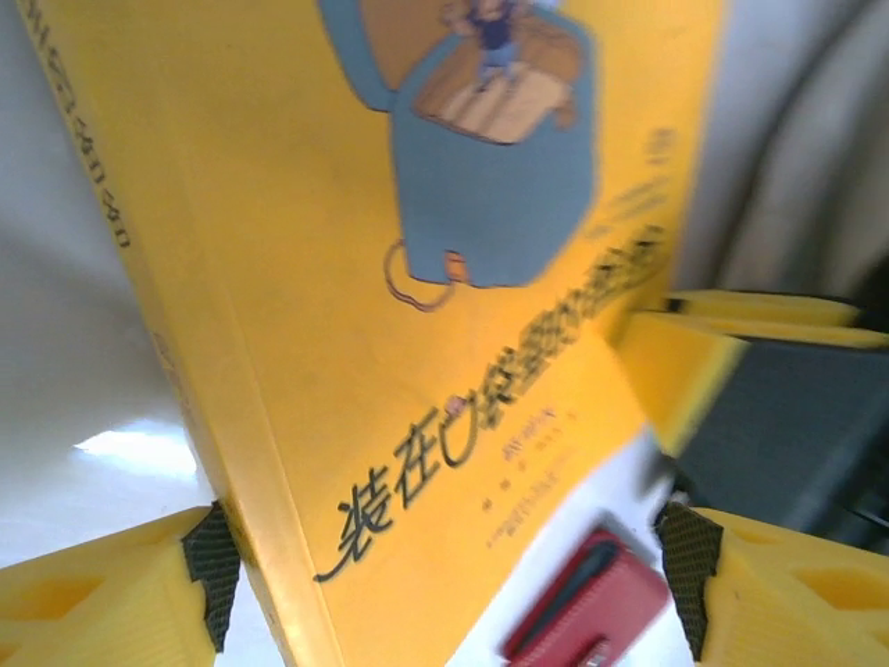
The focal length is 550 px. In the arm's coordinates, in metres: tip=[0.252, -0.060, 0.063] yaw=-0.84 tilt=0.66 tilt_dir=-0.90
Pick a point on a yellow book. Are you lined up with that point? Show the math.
Yellow book: pixel (391, 214)
Going straight down, the gripper lands at: (401, 482)
Error right in the picture ≈ 0.006 m
Error up in the picture ≈ 0.050 m
Picture right, in the arm's axes = (cos(yaw), sin(yaw)) = (cos(-0.84), sin(-0.84)) = (0.667, -0.745)
Picture up, in the arm's axes = (-sin(yaw), cos(yaw)) = (0.745, 0.667)
Move = error right × picture right + error up × picture up = 0.006 × (0.667, -0.745) + 0.050 × (0.745, 0.667) = (0.041, 0.029) m
Target = tip + move = (0.252, -0.060) + (0.041, 0.029) = (0.293, -0.031) m
Length of the move = √(0.041² + 0.029²) = 0.050 m
Lined up (within 0.02 m)? 0.050 ≥ 0.02, so no
